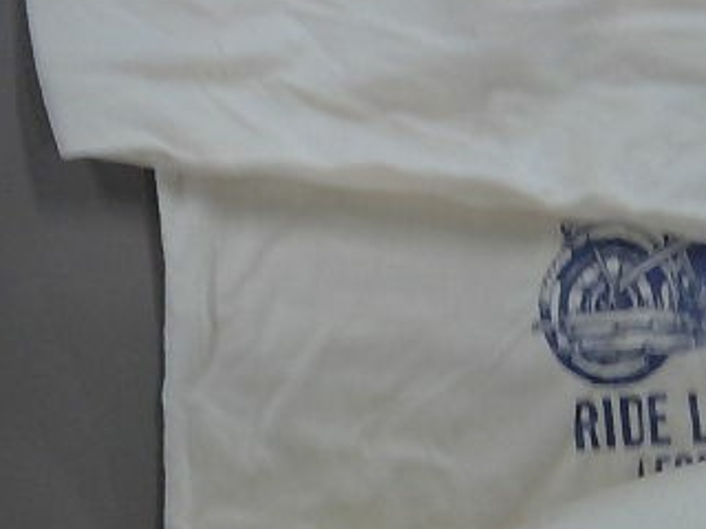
Prompt: Find the distance between pixel 437,137 and the camera. [cm]
Response: 35.9

Prompt: Calculate the distance from pixel 312,16 to pixel 437,137. [cm]
Response: 6.1

Prompt: the depth at pixel 221,283 in cm?
Response: 33.9

Prompt: Measure how far pixel 435,126 and pixel 221,283 are from each other. [cm]
Response: 9.2

Prompt: Tell me how far into the scene pixel 312,16 sits, measured from the camera. [cm]
Response: 35.7

